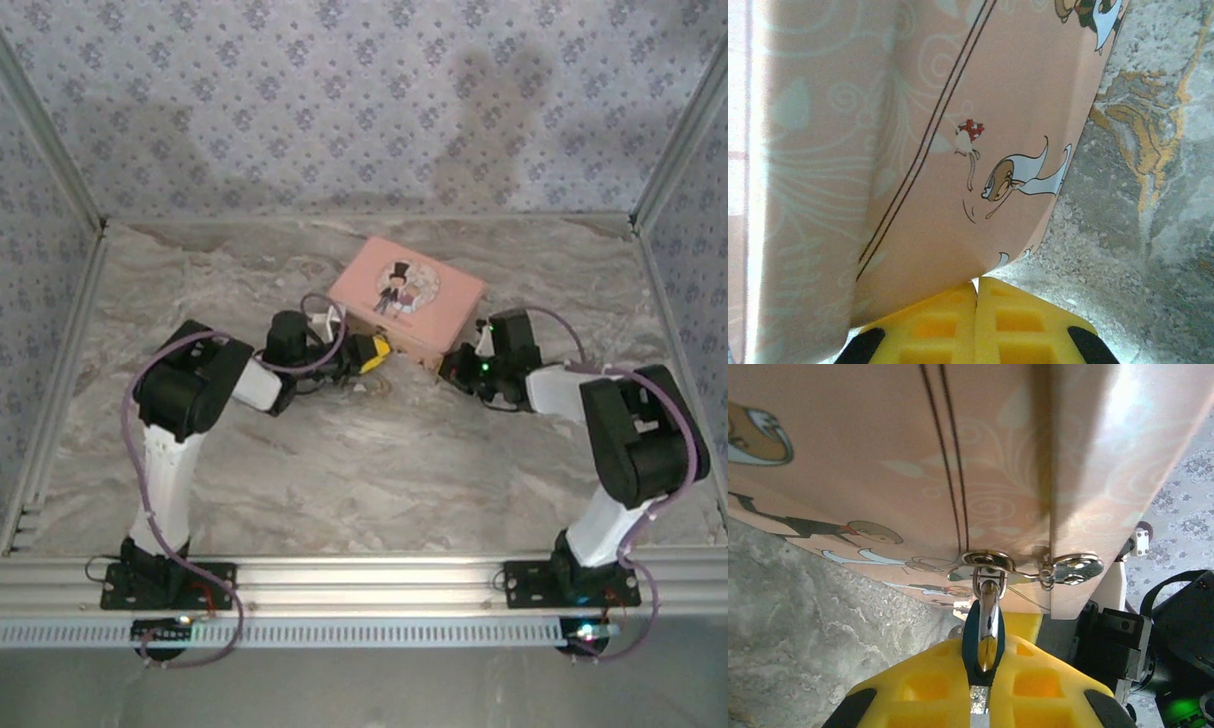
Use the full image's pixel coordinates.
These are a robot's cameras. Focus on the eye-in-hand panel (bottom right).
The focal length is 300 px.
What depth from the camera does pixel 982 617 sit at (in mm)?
80

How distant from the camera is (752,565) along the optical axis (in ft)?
0.237

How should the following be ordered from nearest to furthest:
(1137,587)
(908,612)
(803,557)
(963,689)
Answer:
(963,689)
(803,557)
(908,612)
(1137,587)

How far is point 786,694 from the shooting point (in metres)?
0.081

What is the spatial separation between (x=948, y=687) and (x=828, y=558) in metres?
0.058

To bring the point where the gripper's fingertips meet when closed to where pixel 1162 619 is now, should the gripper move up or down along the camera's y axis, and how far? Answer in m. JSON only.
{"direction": "down", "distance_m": 0.024}

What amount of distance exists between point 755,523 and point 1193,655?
27.5 cm

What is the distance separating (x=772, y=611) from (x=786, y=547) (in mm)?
18

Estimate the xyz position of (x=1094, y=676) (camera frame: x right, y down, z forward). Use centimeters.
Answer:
(7.9, 8.6, 19.5)

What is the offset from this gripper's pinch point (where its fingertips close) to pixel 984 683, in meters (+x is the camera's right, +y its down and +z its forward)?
(0.001, -0.002, -0.022)

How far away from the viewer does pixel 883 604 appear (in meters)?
0.131

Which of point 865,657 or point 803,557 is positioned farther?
point 865,657

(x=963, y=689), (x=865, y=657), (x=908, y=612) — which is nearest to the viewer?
(x=963, y=689)

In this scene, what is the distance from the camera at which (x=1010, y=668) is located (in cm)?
7.2

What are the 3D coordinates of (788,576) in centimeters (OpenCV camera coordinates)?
(-5.2, 0.8, 8.2)

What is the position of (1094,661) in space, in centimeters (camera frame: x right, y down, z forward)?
(8.1, 7.8, 19.9)

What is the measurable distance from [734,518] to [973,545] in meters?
0.056

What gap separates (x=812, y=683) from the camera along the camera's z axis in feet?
0.296

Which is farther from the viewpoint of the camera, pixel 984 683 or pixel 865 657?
pixel 865 657

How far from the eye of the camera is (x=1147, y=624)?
194 mm

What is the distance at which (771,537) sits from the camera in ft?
0.254

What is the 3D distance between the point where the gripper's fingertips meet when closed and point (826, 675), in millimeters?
50

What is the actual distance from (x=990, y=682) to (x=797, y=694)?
5.8 cm

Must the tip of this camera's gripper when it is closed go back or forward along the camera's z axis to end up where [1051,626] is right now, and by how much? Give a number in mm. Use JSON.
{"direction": "forward", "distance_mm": 92}

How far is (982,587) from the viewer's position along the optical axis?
0.274 ft

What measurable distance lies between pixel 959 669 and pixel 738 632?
0.053 metres

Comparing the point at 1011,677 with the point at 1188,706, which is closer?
the point at 1011,677
